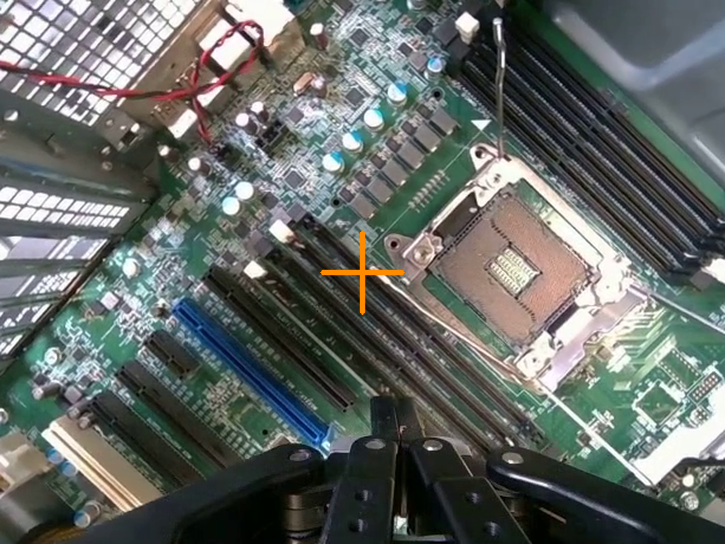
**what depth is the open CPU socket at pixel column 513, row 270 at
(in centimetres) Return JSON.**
{"value_cm": 21}

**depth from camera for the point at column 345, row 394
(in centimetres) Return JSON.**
{"value_cm": 21}

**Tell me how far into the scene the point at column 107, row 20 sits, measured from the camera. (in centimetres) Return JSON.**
{"value_cm": 15}

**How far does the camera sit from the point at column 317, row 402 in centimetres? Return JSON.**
{"value_cm": 22}

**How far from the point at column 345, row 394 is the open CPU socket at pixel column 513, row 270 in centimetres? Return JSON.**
{"value_cm": 9}

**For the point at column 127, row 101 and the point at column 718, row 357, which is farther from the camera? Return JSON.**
{"value": "point at column 718, row 357"}

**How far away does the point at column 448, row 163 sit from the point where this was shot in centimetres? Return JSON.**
{"value_cm": 21}

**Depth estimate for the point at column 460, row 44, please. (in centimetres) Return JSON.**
{"value_cm": 19}

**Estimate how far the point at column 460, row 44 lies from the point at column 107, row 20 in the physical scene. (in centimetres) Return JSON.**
{"value_cm": 13}

